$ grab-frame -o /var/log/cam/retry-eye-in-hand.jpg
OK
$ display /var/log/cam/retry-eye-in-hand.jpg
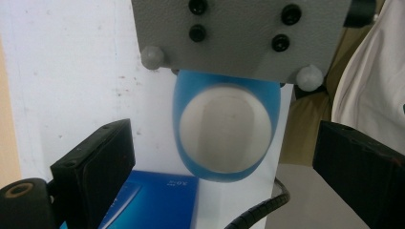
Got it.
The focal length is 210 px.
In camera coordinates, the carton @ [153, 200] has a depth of 317 mm.
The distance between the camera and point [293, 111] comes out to 475 mm.
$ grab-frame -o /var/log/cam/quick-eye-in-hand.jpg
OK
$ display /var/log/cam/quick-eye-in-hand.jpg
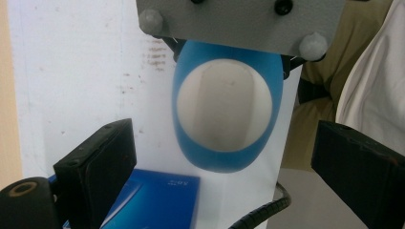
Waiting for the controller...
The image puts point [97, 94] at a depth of 372 mm.
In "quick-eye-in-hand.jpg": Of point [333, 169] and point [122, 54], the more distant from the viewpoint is point [122, 54].
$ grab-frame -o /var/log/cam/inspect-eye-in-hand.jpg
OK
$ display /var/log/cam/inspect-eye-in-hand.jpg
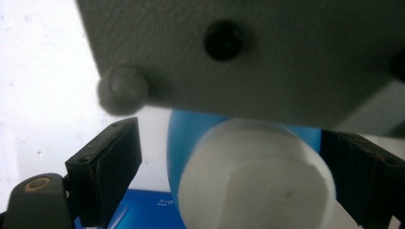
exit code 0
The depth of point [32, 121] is 346 mm.
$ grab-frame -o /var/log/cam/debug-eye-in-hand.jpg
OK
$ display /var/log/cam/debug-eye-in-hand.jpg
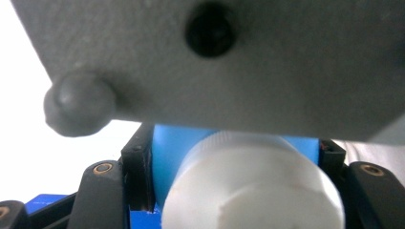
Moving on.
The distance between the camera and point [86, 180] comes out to 64 mm.
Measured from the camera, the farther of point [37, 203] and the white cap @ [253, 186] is point [37, 203].
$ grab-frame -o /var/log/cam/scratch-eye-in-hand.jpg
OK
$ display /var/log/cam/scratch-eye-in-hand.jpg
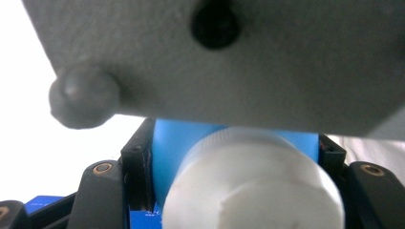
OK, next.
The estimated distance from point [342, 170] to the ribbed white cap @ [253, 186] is 46 mm.
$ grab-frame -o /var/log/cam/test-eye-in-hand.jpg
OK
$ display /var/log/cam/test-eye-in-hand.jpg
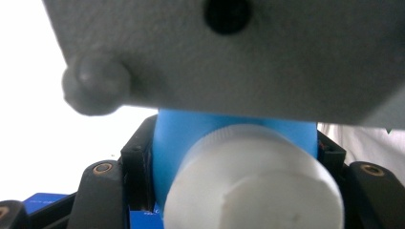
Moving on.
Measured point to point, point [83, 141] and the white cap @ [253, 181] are 353 mm apart.
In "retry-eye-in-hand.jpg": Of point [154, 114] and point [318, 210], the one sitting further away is point [318, 210].
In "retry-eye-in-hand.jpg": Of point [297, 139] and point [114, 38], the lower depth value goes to point [114, 38].
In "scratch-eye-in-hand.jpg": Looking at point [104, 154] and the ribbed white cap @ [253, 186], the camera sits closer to the ribbed white cap @ [253, 186].
